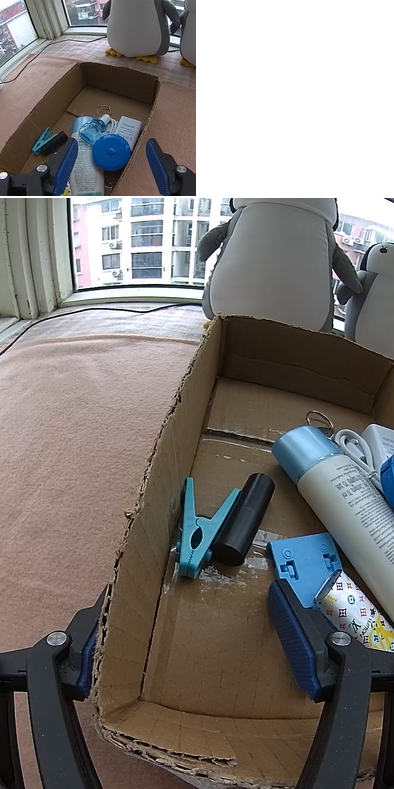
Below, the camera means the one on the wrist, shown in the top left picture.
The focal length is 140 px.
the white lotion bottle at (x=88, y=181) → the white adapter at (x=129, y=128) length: 9.4 cm.
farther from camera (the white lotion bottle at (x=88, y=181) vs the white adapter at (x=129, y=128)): The white adapter.
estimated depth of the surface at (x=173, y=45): 37.6 cm.
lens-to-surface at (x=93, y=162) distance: 17.4 cm.
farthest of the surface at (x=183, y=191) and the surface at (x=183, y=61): The surface at (x=183, y=61).
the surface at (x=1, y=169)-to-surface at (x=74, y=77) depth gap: 11.3 cm.
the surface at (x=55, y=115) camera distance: 26.3 cm.
